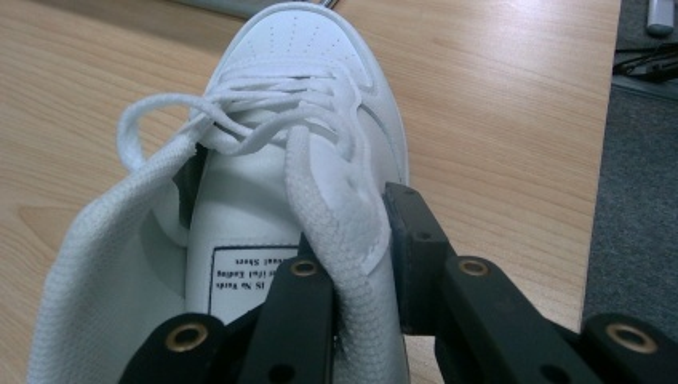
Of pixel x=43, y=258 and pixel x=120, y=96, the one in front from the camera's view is pixel x=43, y=258.
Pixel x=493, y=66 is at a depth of 23.7cm.
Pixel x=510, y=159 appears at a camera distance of 19.8cm.
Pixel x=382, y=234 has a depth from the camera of 8.6cm.
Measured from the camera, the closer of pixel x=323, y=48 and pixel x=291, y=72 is pixel x=291, y=72.
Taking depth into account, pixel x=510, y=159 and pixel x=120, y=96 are 26.1cm apart.
